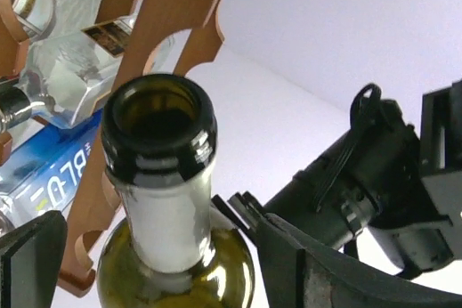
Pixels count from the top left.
Query: you're the gripper. is the blue label near [49, 186] less than 0.5 meters from your fingertips?
Result: yes
